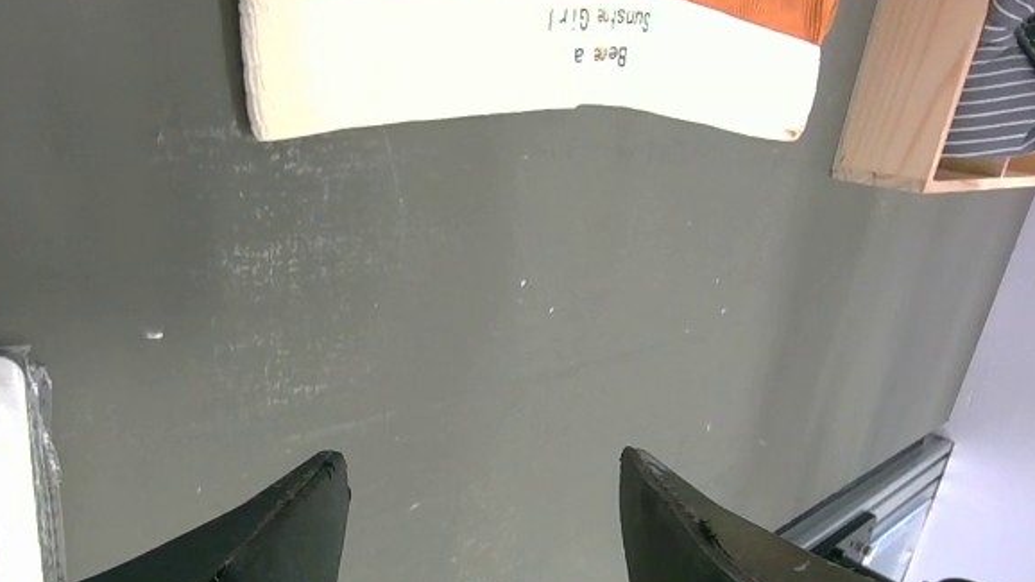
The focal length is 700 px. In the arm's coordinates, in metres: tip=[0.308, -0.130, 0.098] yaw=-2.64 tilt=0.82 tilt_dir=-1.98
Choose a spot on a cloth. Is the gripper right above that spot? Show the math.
Cloth: at (357, 34)
Where the gripper would land: (300, 356)
Offset right in the picture ~ 0.022 m
Offset up in the picture ~ 0.087 m
Picture right, in the arm's axes = (cos(yaw), sin(yaw)) = (cos(-2.64), sin(-2.64)) = (-0.877, -0.481)
Picture up, in the arm's axes = (-sin(yaw), cos(yaw)) = (0.481, -0.877)
Move = offset right * picture right + offset up * picture up = 0.022 * (-0.877, -0.481) + 0.087 * (0.481, -0.877) = (0.023, -0.087) m
Goal = tip + move = (0.308, -0.130) + (0.023, -0.087) = (0.331, -0.217) m
Length of the move = sqrt(0.023**2 + (-0.087)**2) = 0.090 m
Lined up (within 0.02 m)? 0.090 >= 0.02, so no
